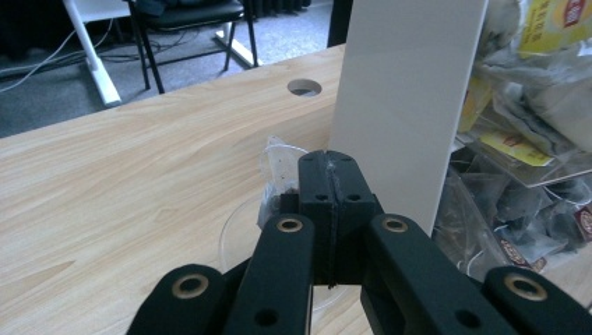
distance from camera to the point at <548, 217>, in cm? about 19.9cm
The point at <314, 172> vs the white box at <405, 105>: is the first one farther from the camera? nope
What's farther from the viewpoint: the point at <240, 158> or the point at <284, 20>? the point at <284, 20>
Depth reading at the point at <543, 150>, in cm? about 14.5cm
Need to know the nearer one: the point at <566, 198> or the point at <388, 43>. the point at <388, 43>
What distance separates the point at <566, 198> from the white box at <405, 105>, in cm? about 13.2cm
